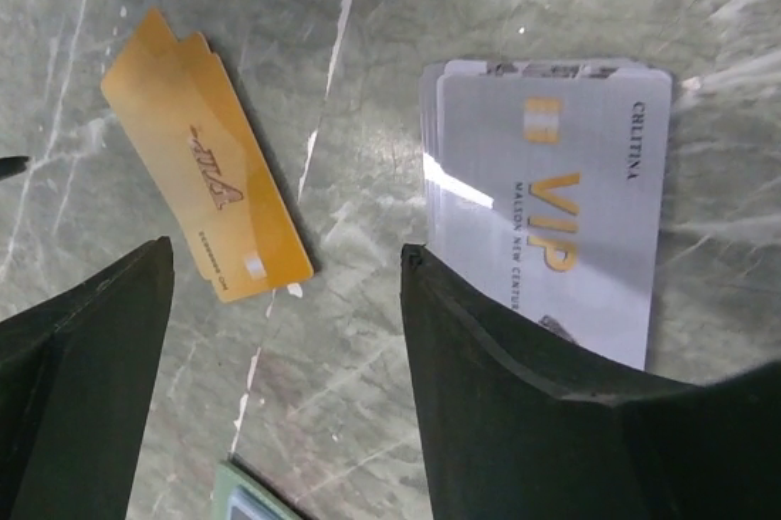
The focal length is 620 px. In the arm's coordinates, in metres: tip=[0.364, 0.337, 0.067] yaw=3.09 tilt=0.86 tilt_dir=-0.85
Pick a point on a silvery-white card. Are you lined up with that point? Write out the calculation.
Silvery-white card: at (553, 142)
Where the gripper would land if lowered straight down: (398, 197)
Offset right in the image ≈ 0.046 m
Offset up in the image ≈ 0.024 m
Image right, in the arm's axes = (cos(yaw), sin(yaw)) = (cos(3.09), sin(3.09)) = (-0.999, 0.052)
Image up, in the arm's axes = (-sin(yaw), cos(yaw)) = (-0.052, -0.999)
Move = offset right · image right + offset up · image up = 0.046 · (-0.999, 0.052) + 0.024 · (-0.052, -0.999) = (-0.047, -0.022) m
New position = tip + move = (0.364, 0.337) + (-0.047, -0.022) = (0.317, 0.315) m
Length of the move = √((-0.047)² + (-0.022)²) = 0.052 m
Lined up (within 0.02 m)? 0.052 ≥ 0.02, so no
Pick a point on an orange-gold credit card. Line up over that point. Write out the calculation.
Orange-gold credit card: at (168, 87)
Where the gripper would land if lowered straight down: (398, 197)
Offset right in the image ≈ -0.097 m
Offset up in the image ≈ 0.025 m
Image right, in the arm's axes = (cos(yaw), sin(yaw)) = (cos(3.09), sin(3.09)) = (-0.999, 0.052)
Image up, in the arm's axes = (-sin(yaw), cos(yaw)) = (-0.052, -0.999)
Move = offset right · image right + offset up · image up = -0.097 · (-0.999, 0.052) + 0.025 · (-0.052, -0.999) = (0.096, -0.030) m
New position = tip + move = (0.364, 0.337) + (0.096, -0.030) = (0.460, 0.307) m
Length of the move = √(0.096² + (-0.030)²) = 0.101 m
Lined up before moving (within 0.02 m)? 0.101 ≥ 0.02, so no
